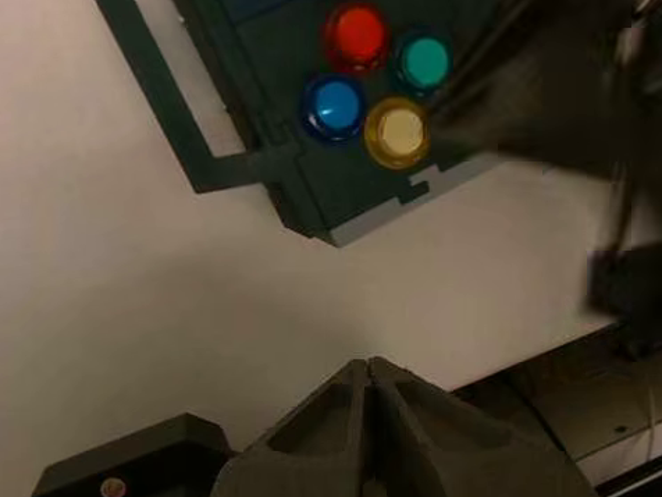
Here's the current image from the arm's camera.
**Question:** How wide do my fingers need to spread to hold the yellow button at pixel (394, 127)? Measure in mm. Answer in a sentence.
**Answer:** To fit around the yellow button at pixel (394, 127), the fingers should spread 29 mm.

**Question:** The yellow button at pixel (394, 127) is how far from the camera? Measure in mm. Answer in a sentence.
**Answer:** Measured from the camera, the yellow button at pixel (394, 127) is 280 mm away.

